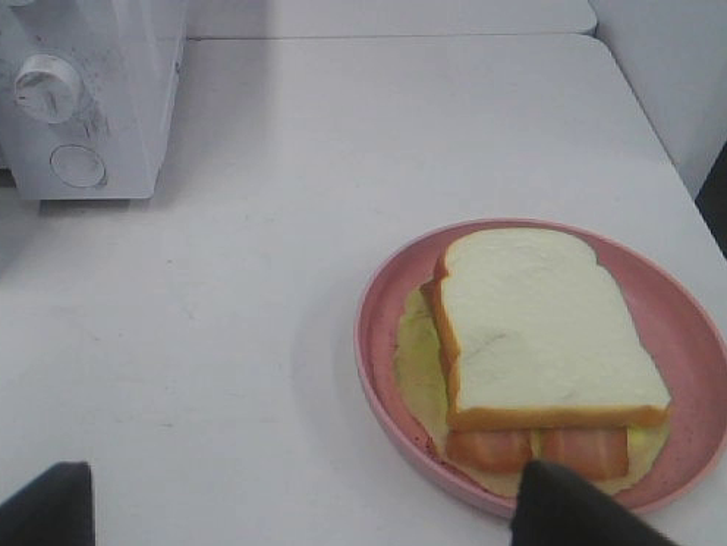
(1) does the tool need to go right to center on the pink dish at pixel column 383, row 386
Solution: Yes.
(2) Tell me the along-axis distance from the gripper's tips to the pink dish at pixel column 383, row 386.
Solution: Roughly 0.274 m.
